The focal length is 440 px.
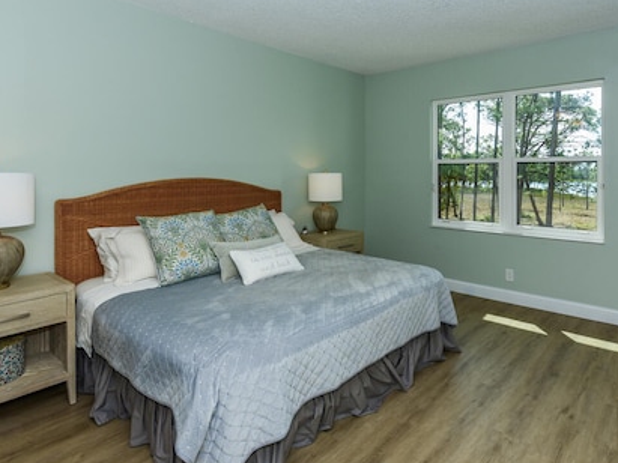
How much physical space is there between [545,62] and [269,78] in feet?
8.22

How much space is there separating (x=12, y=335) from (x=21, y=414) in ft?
1.38

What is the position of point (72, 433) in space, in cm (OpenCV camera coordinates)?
(-116, 100, 232)

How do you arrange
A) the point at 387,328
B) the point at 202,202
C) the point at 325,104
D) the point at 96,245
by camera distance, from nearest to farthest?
the point at 387,328 → the point at 96,245 → the point at 202,202 → the point at 325,104

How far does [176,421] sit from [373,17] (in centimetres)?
295

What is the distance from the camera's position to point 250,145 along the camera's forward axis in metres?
4.00

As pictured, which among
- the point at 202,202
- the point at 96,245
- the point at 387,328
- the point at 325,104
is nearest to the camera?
the point at 387,328

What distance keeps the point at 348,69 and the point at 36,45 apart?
9.96 ft

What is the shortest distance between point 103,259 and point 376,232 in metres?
3.12

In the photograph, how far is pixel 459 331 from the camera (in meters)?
3.51

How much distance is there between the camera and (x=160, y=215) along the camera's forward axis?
133 inches

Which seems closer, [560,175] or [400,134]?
[560,175]

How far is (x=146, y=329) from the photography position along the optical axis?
7.00 feet

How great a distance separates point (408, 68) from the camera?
4731 millimetres

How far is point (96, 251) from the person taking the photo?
3044mm

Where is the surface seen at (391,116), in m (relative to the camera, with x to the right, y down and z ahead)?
(0.97, -1.33, 4.95)

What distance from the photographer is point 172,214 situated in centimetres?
345

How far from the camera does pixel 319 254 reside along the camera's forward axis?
353 centimetres

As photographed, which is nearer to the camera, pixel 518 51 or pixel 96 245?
pixel 96 245

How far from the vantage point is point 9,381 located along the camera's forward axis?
96.9 inches

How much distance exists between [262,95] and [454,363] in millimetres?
2810

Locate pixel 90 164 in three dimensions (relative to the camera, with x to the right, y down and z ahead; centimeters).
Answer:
(-144, -45, 307)

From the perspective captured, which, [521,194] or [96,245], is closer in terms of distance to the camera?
[96,245]
